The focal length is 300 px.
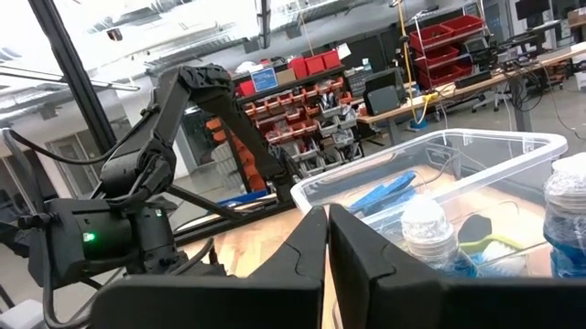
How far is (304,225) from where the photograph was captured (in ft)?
0.282

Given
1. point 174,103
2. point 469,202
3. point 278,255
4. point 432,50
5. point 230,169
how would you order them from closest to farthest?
1. point 278,255
2. point 469,202
3. point 174,103
4. point 230,169
5. point 432,50

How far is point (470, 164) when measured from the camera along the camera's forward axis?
409 millimetres

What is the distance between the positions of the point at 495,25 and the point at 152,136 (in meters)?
5.567

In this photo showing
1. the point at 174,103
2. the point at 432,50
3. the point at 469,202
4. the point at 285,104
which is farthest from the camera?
the point at 432,50

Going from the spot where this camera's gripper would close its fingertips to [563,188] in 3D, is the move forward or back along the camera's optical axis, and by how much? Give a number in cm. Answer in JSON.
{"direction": "forward", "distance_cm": 7.3}

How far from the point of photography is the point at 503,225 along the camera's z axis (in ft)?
0.832

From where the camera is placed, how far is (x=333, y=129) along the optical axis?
7.500ft

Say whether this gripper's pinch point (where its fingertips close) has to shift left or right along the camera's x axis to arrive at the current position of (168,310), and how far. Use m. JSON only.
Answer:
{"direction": "left", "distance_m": 0.025}

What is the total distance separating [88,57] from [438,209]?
467.5 cm

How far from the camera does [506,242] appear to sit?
0.836ft

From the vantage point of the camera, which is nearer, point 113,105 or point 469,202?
point 469,202

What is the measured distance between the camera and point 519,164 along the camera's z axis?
0.848ft

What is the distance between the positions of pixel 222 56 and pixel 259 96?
278.3 cm

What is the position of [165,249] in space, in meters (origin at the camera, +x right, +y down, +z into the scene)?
(-0.148, 0.096, 0.338)

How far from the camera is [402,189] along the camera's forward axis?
1.389ft

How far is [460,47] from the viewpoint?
3735 mm

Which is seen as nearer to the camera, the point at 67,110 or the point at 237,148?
the point at 237,148

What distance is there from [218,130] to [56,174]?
3.242 metres

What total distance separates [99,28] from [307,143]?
9.853ft

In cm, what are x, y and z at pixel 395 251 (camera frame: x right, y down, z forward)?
(2.3, 2.0, 6.9)

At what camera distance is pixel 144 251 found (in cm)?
32.5

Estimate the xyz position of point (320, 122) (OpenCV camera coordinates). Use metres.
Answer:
(0.206, -0.343, 2.328)

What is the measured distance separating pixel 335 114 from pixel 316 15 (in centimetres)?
284.5

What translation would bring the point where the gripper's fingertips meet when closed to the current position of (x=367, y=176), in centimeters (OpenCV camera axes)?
(9.2, -0.4, 30.7)

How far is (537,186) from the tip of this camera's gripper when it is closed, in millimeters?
250

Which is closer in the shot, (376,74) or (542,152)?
(542,152)
